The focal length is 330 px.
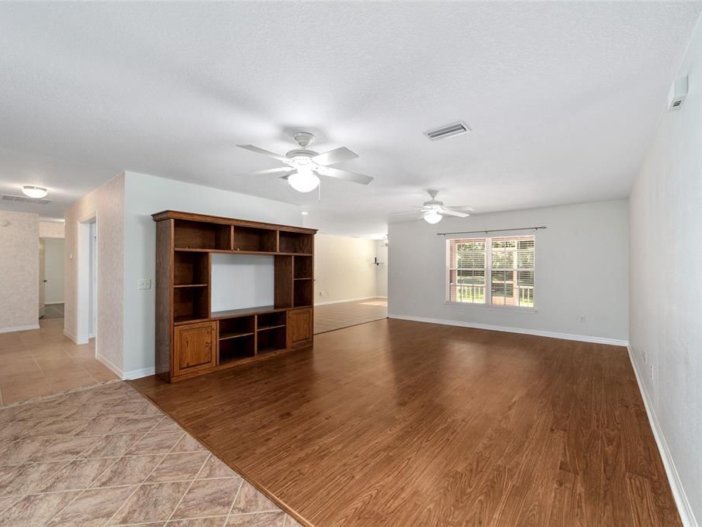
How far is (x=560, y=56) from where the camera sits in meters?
1.71

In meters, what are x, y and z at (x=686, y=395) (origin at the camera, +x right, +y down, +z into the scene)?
(1.88, 0.74, 1.74)

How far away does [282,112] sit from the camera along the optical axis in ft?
8.01

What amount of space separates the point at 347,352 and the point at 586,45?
177 inches

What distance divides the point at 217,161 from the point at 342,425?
2.97 metres

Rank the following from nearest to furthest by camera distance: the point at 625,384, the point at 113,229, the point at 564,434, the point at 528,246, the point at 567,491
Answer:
1. the point at 567,491
2. the point at 564,434
3. the point at 625,384
4. the point at 113,229
5. the point at 528,246

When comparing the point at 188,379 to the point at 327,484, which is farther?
the point at 188,379

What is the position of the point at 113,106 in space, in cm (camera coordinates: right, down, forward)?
(-169, -113, 243)

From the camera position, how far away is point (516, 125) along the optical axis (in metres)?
2.57

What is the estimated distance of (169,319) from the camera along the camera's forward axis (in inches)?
154

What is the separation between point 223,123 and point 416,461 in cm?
293

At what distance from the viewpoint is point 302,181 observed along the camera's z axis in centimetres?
280

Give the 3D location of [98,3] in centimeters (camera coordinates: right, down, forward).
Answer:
(-109, -113, 148)

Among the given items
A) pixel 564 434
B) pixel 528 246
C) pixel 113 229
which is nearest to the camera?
pixel 564 434

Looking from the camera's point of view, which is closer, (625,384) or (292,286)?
(625,384)

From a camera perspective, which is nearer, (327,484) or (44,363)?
(327,484)

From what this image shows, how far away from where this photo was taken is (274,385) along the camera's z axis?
3760 mm

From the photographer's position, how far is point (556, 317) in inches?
236

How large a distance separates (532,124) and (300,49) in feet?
6.23

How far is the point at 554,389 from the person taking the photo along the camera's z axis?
346 cm

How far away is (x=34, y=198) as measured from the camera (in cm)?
531

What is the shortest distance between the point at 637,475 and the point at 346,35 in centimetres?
314

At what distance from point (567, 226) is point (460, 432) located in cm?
491
